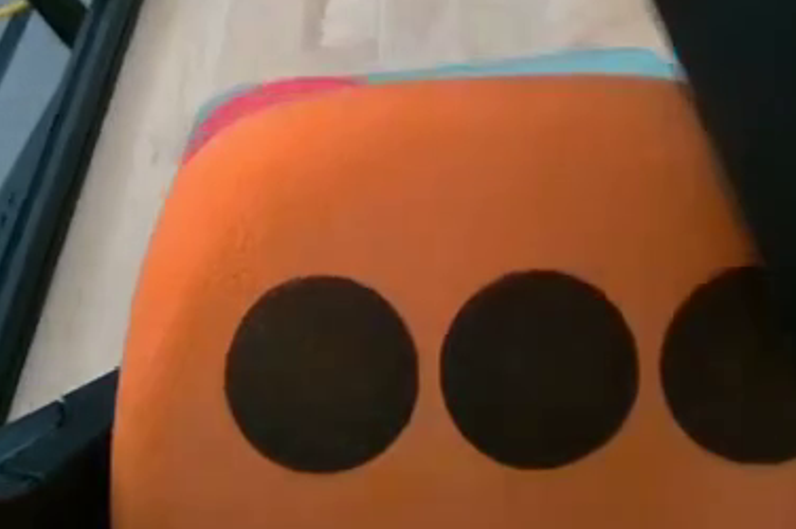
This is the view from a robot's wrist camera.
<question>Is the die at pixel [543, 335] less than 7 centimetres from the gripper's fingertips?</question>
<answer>yes</answer>
